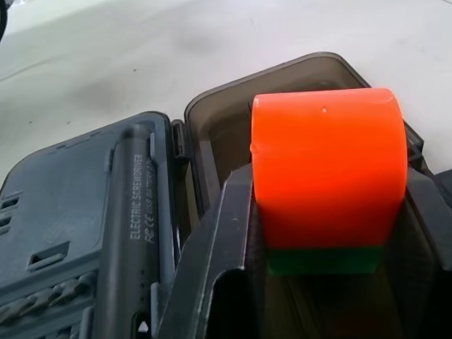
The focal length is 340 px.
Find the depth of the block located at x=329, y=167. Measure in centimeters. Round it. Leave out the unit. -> 7
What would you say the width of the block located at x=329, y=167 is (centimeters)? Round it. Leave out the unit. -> 3
